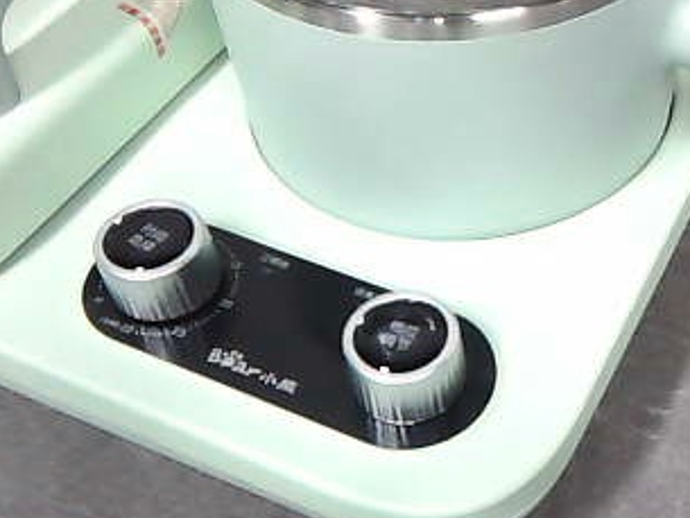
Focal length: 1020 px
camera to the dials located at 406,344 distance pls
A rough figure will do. ~11 inches
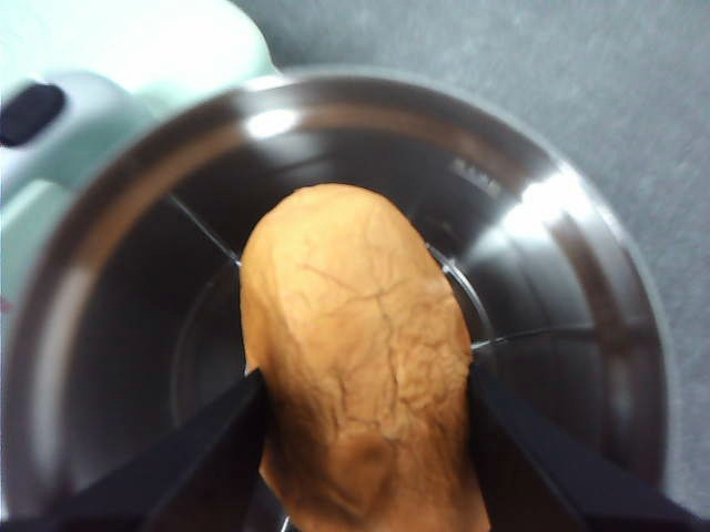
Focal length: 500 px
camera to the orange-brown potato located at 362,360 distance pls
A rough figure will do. ~4 inches
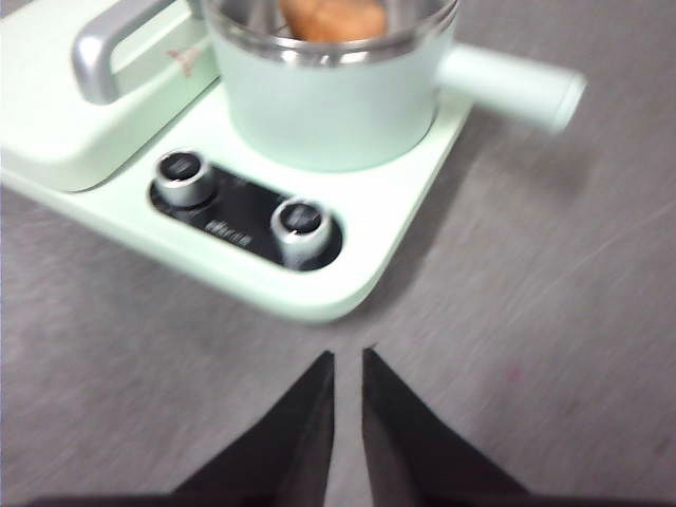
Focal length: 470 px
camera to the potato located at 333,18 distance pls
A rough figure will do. ~11 inches
